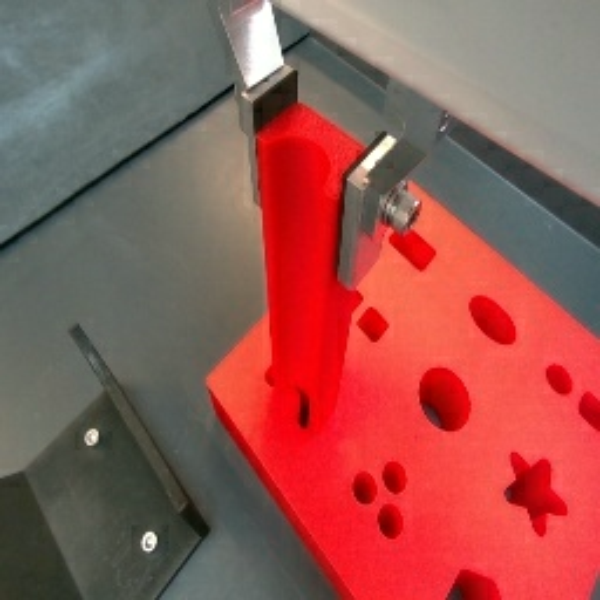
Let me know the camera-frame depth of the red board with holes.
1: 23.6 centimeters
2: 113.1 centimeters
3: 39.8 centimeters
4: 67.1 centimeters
1: 23.6 centimeters
